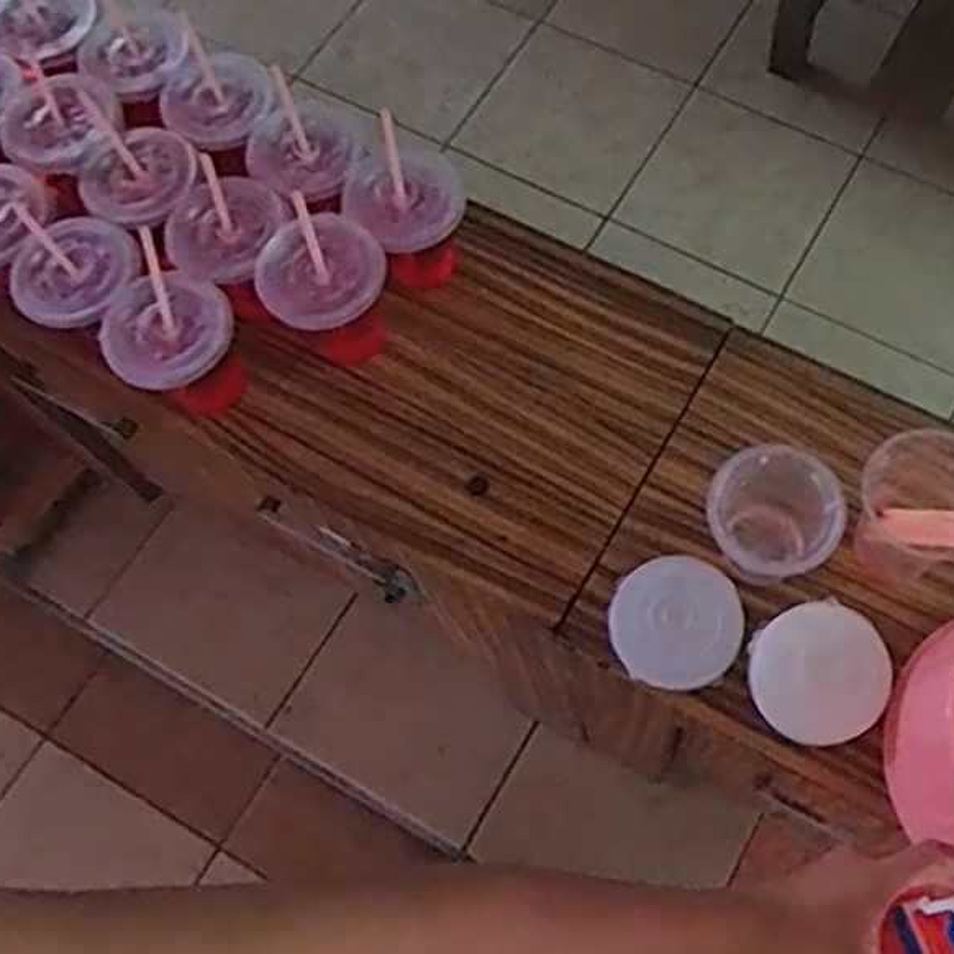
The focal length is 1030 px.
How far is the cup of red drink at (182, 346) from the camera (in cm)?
78.7
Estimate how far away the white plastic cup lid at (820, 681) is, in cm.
72.3
